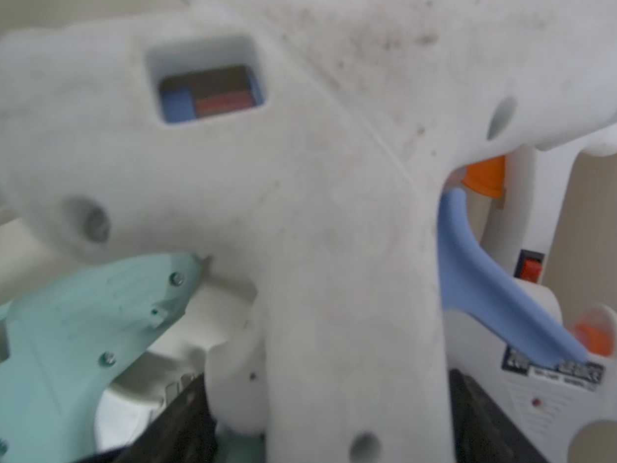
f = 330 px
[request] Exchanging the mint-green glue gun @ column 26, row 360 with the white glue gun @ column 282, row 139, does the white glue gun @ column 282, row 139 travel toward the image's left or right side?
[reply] Left.
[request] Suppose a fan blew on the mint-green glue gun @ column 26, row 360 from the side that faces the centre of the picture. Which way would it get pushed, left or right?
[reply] Left.
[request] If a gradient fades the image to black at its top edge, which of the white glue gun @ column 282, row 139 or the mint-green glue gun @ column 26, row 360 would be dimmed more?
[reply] The white glue gun.
